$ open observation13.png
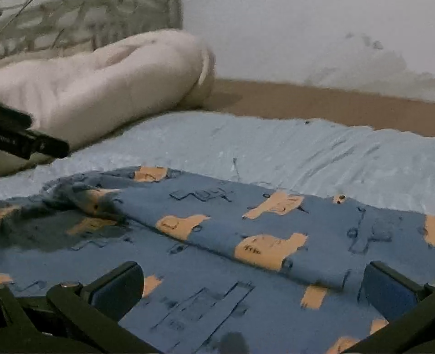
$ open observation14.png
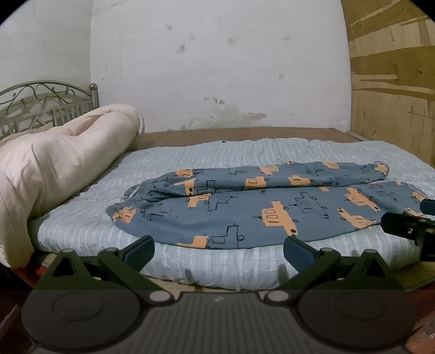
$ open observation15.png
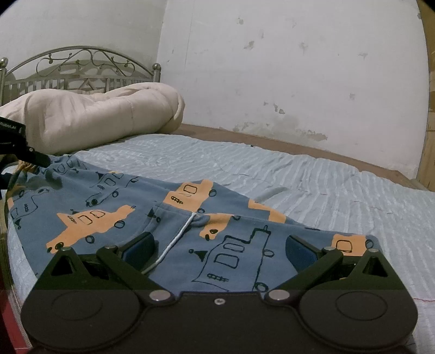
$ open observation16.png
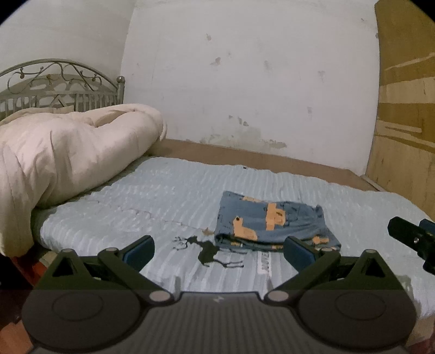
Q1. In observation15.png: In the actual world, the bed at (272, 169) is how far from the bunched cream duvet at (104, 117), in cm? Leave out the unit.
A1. 49.9

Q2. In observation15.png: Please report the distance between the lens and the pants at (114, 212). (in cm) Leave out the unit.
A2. 18.0

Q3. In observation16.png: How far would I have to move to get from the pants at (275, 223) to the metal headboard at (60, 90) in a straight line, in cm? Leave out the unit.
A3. 159.8

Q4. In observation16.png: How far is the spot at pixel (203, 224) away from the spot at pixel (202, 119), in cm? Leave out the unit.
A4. 136.7

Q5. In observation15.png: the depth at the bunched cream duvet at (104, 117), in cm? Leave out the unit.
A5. 51.2

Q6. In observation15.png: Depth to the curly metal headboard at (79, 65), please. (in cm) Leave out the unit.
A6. 102.7

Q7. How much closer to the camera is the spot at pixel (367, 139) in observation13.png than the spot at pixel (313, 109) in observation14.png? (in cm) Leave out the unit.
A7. 83.0

